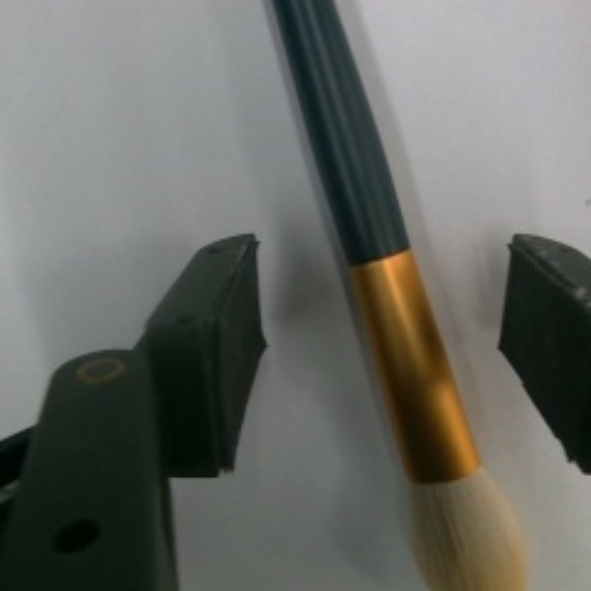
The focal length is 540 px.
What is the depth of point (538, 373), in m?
0.085
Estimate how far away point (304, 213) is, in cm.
10.8
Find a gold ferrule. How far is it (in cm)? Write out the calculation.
Position in the image: (424, 407)
Opposite edges: (377, 261), (448, 482)
Size in the image = sqrt((448 - 377)**2 + (482 - 261)**2) = 232 px
True size ~ 4.5 cm
Distance from the camera = focal length * true size / size in the image = 540 * 4.5 / 232 = 10.5 cm
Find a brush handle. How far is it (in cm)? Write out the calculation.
Position in the image: (338, 116)
Opposite edges: (308, 135), (369, 117)
Size in the image = sqrt((369 - 308)**2 + (135 - 117)**2) = 64 px
True size ~ 1.2 cm
Distance from the camera = focal length * true size / size in the image = 540 * 1.2 / 64 = 10.1 cm
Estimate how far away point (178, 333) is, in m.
0.067
